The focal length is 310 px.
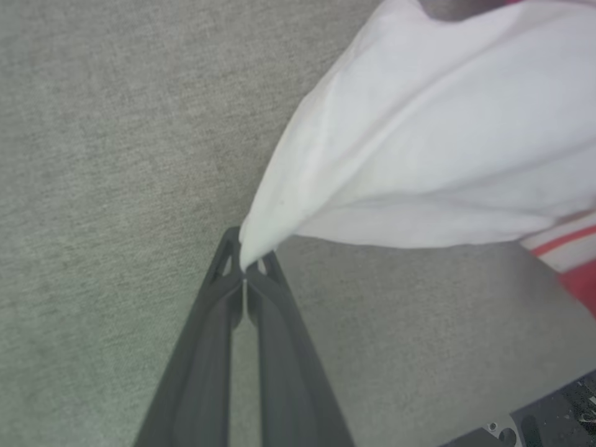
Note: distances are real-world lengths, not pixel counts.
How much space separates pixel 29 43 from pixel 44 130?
0.119ft

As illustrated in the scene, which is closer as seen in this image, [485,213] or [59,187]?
[59,187]

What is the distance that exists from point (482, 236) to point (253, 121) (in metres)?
0.10

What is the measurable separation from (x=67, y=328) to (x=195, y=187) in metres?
0.07

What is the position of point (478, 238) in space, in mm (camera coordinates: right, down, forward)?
(73, 6, 133)

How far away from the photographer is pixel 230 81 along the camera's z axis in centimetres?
11.4

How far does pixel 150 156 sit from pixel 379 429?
0.485ft

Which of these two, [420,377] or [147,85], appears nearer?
[147,85]

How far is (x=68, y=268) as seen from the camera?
0.340 feet

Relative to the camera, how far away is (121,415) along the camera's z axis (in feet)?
0.36

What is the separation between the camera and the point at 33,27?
0.10 meters

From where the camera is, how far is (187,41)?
0.11 m

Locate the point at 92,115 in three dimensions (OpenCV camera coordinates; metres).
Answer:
(-0.078, -0.041, 0.104)

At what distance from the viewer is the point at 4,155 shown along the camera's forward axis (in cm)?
9.7

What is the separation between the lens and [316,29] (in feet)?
0.40

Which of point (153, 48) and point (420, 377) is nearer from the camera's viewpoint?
point (153, 48)

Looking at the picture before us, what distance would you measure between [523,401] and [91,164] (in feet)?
0.70

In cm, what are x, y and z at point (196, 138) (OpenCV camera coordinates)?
(-3.9, -3.3, 11.1)

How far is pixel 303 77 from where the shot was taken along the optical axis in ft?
0.39

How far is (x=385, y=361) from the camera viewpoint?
0.13 meters

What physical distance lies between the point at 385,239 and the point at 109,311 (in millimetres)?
112
